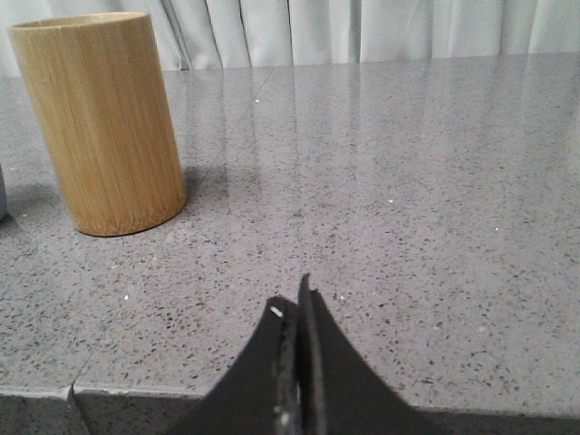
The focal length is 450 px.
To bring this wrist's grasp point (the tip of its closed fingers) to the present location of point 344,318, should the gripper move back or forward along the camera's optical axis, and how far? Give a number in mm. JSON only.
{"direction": "forward", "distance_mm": 100}

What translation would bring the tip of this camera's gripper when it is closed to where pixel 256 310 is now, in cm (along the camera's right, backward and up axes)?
(-1.8, -10.9, -2.0)

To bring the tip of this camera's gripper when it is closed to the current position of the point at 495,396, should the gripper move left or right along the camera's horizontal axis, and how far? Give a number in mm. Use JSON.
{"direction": "right", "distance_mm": 77}

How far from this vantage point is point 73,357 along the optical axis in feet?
0.680

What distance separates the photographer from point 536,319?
8.17 inches

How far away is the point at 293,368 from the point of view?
0.283 feet

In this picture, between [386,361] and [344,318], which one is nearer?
[386,361]

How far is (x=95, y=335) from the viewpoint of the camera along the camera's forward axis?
0.716ft

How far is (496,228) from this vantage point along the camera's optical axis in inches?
10.85

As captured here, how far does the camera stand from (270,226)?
297 mm

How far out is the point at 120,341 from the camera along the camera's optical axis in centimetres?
21.4

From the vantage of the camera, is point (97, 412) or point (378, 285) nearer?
point (97, 412)

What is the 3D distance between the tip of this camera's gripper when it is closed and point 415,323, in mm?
112

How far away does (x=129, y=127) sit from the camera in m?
0.271

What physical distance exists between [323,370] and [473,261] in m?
0.196

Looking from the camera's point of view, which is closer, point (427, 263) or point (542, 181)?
point (427, 263)

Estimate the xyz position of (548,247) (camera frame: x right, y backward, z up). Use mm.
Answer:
(148, -254, -23)

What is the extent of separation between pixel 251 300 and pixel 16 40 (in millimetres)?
192

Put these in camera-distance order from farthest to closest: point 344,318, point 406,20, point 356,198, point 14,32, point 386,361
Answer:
point 406,20 → point 356,198 → point 14,32 → point 344,318 → point 386,361

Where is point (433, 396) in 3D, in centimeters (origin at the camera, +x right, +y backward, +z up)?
(5.7, -17.6, -7.4)

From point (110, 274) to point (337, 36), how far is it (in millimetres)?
584

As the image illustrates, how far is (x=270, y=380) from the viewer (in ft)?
0.248

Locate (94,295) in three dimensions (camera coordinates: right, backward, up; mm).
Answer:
(-105, -245, -48)

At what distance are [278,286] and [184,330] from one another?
54 millimetres

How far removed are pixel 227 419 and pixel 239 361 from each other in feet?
0.058

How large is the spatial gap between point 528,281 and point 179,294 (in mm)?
182

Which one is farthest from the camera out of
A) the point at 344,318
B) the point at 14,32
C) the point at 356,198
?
the point at 356,198
